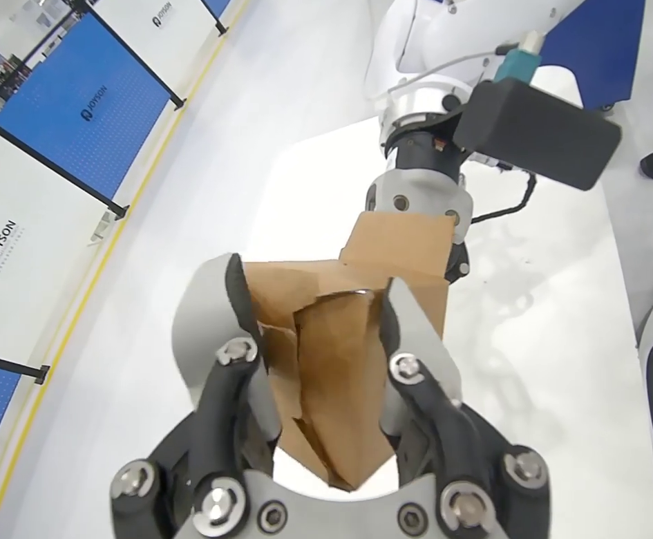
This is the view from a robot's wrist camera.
Prompt: Depth-wise, the spot at pixel x=123, y=180 or the spot at pixel x=72, y=311: which comes first?
Response: The spot at pixel x=72, y=311, by the look of it.

Prompt: Estimate the distance from the camera to the spot at pixel x=189, y=159.
Response: Depth: 269 cm.

Prompt: How far off is the spot at pixel x=122, y=133 from whoever took this picture?
Response: Roughly 289 cm from the viewpoint.

Prompt: I want to know how far the spot at pixel x=374, y=249 is from the camera.
Response: Depth: 19 cm.

